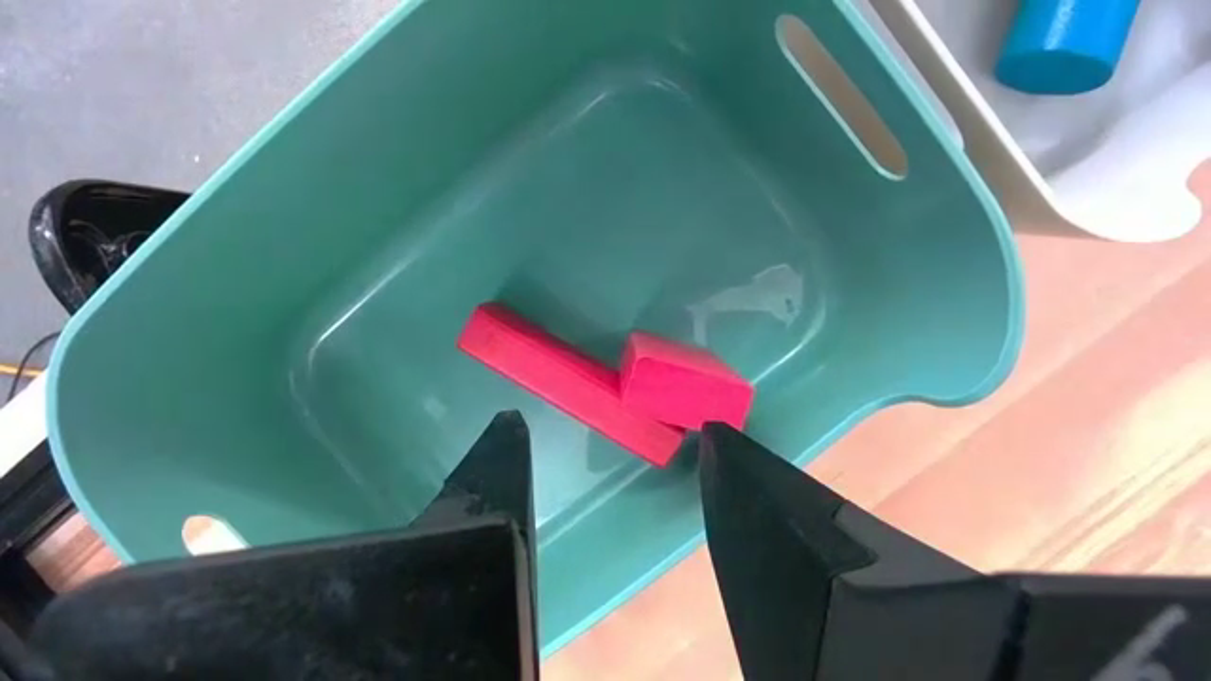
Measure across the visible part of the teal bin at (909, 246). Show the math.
Actual size ≈ 21.0 cm
Opposite edges: (108, 543), (908, 72)
Size in pixels = √((908 - 108)² + (543 - 72)²) = 928 px
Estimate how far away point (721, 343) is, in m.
0.207
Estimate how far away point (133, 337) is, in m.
0.151
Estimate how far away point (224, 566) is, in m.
0.038
